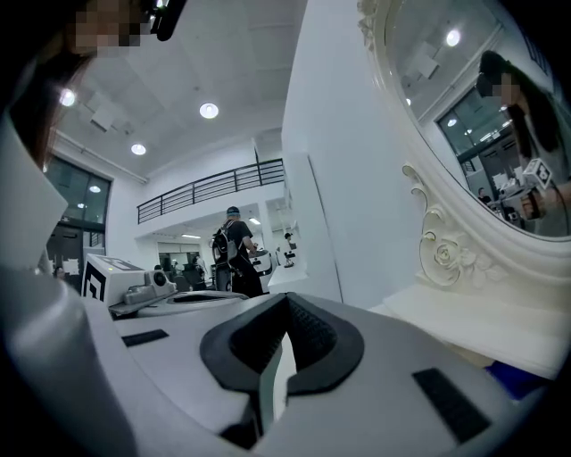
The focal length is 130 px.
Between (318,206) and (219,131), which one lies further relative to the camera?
(219,131)

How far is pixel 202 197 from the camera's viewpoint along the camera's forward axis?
3566 millimetres

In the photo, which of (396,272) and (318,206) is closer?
(396,272)

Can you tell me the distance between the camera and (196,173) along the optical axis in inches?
148.41

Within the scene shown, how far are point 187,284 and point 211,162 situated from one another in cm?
365.8

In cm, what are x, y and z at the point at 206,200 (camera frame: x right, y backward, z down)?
(-231.8, -354.7, -76.6)

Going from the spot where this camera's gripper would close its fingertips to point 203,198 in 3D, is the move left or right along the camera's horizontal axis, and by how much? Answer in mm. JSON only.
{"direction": "left", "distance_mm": 2412}

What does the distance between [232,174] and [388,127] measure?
13.452ft

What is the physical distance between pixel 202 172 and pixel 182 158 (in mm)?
1148

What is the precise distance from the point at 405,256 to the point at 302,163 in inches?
44.48

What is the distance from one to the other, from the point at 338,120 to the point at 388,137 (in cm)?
35.5

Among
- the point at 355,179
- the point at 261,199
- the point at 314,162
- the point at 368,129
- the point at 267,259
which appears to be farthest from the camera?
the point at 261,199

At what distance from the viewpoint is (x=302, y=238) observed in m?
1.11

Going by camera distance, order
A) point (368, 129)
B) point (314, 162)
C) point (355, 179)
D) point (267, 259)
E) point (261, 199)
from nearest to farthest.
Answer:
point (368, 129) < point (355, 179) < point (314, 162) < point (267, 259) < point (261, 199)

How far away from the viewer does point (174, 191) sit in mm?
3622

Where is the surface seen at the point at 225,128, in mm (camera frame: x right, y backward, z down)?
(-2004, -3633, -3216)

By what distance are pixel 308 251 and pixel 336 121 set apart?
36.00 inches

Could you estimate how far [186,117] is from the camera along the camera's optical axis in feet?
9.76

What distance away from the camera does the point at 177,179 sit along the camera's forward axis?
12.234ft

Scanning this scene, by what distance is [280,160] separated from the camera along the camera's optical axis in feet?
12.29

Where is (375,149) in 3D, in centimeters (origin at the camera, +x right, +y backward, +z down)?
(30.4, -37.5, -26.5)

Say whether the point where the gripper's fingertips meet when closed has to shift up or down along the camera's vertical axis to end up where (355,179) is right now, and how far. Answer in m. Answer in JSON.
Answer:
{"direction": "up", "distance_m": 0.267}

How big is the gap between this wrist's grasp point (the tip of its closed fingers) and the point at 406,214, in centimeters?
41.9

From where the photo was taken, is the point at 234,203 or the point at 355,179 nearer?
the point at 355,179

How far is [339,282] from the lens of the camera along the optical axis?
41.07 inches

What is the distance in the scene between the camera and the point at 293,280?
1078 mm

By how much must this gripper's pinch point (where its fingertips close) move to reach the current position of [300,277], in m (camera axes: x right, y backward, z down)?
(0.129, -1.025, 0.389)
